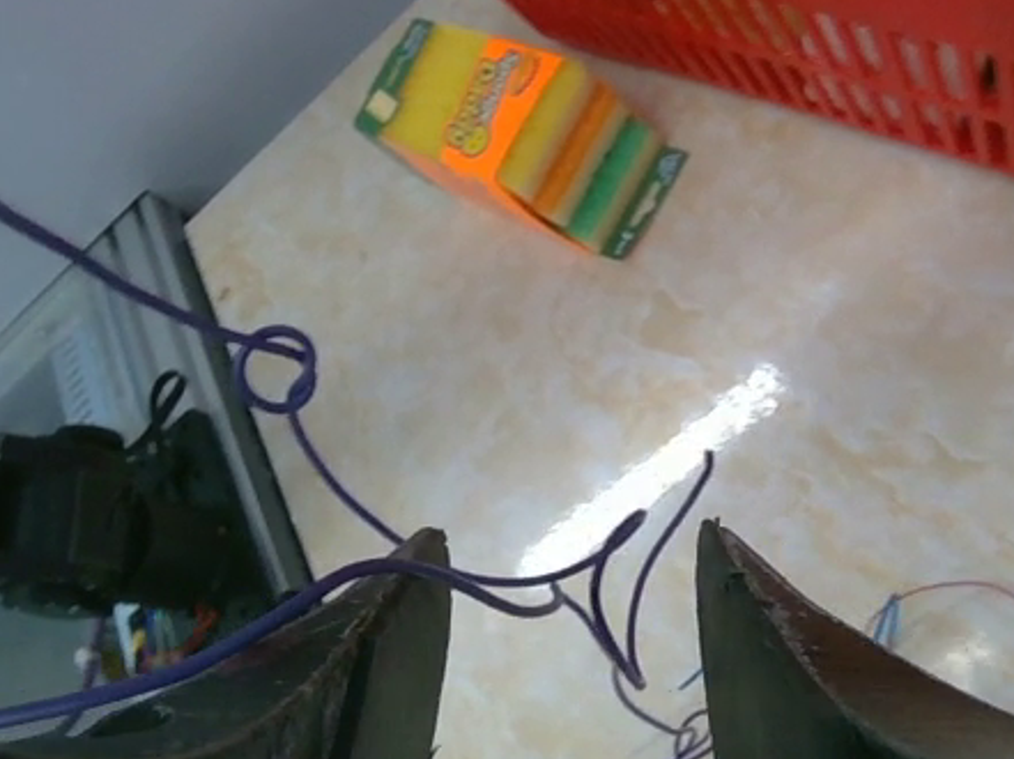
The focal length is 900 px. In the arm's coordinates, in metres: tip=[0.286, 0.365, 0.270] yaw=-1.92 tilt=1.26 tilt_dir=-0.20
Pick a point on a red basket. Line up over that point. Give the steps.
Red basket: pixel (902, 1)
Spot straight below the gripper: (851, 672)
Offset right in the picture ≈ 0.060 m
Offset up in the picture ≈ 0.197 m
Picture right, in the arm's axes = (cos(yaw), sin(yaw)) = (cos(-1.92), sin(-1.92)) = (-0.342, -0.940)
Picture up, in the arm's axes = (-sin(yaw), cos(yaw)) = (0.940, -0.342)
Move = offset right × picture right + offset up × picture up = 0.060 × (-0.342, -0.940) + 0.197 × (0.940, -0.342) = (0.165, -0.124) m
Goal = tip + move = (0.286, 0.365) + (0.165, -0.124) = (0.451, 0.241) m
Length of the move = √(0.165² + (-0.124)²) = 0.206 m
Lined up already (within 0.02 m)? 0.206 ≥ 0.02, so no
